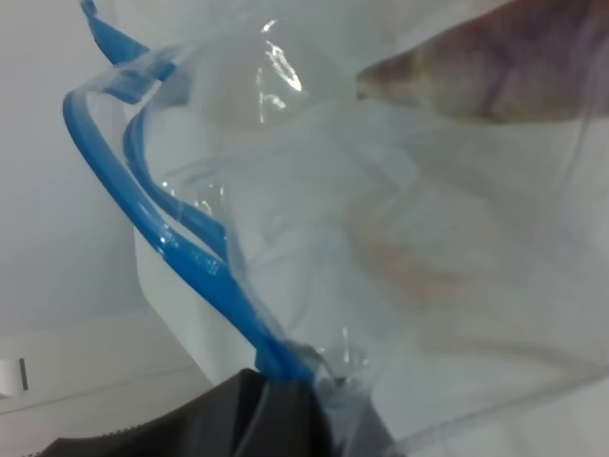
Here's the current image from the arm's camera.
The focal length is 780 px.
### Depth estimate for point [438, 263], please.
about 0.33 m

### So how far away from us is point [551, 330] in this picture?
about 0.30 m

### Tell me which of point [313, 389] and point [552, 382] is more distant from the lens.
point [552, 382]

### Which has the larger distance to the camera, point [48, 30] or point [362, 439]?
point [48, 30]

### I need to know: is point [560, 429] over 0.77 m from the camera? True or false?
false

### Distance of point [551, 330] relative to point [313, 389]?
about 0.21 m

